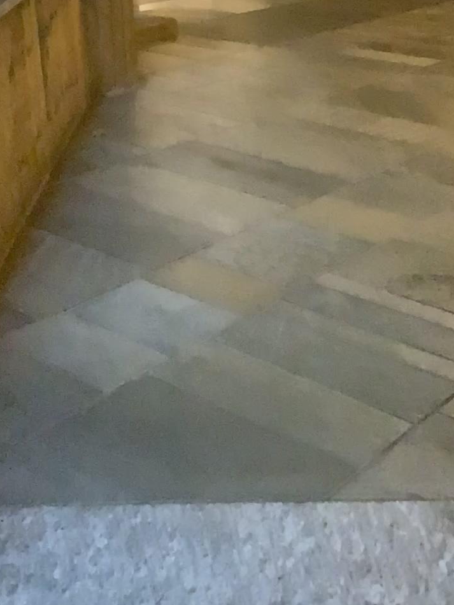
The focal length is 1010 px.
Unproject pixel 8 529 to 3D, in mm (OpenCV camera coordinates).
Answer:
(-296, 306, 1406)

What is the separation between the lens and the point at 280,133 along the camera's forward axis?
3073 mm

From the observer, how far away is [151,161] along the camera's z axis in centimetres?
282

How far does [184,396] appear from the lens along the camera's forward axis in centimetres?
171

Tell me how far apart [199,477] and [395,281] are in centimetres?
77

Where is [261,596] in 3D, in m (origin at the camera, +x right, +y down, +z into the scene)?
(0.04, 0.36, 1.27)

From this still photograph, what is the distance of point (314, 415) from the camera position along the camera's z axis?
165 centimetres

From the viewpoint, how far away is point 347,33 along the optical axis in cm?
463

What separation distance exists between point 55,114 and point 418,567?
6.21 feet

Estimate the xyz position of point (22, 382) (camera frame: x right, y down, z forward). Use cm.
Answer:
(-35, 13, 176)

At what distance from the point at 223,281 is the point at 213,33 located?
2664 millimetres

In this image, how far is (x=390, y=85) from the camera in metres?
3.65

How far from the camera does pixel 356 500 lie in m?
1.45

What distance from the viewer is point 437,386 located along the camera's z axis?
1.72 metres

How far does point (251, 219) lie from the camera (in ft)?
7.94
